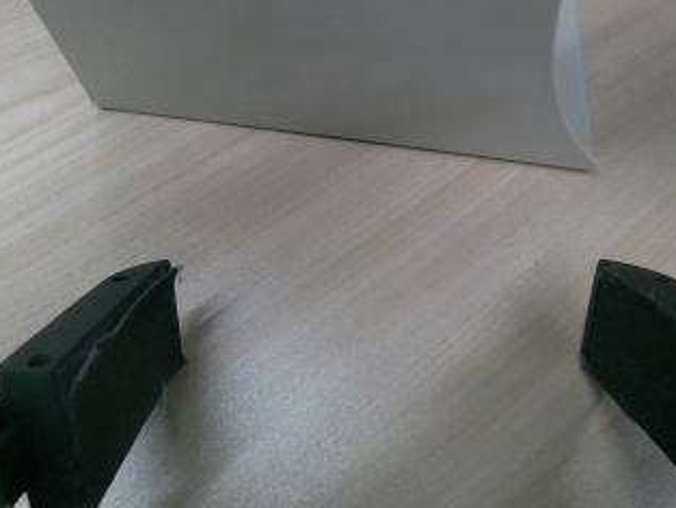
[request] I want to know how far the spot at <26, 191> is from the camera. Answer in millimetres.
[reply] around 122 millimetres
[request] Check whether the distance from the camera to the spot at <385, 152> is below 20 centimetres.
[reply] yes
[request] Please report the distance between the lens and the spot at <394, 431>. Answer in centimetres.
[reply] around 9.6 centimetres
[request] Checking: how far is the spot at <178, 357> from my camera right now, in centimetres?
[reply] around 9.7 centimetres
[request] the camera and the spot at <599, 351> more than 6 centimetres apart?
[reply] yes
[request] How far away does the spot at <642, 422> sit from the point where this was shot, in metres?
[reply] around 0.076 metres
